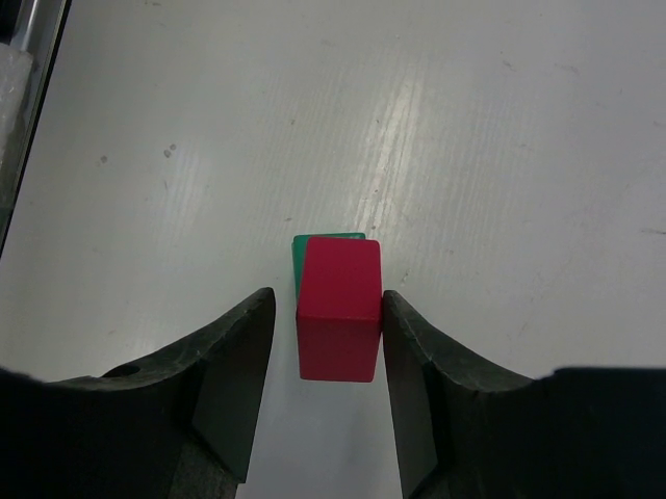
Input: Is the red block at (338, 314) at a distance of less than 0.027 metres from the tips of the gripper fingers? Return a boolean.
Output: true
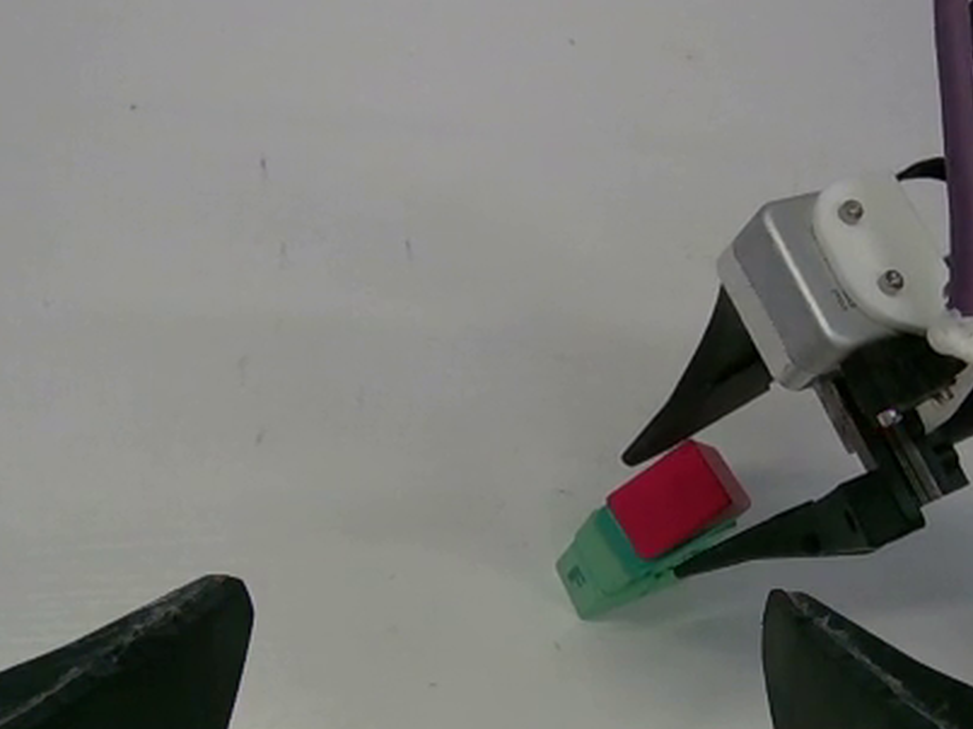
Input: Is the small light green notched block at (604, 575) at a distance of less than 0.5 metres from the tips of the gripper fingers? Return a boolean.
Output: true
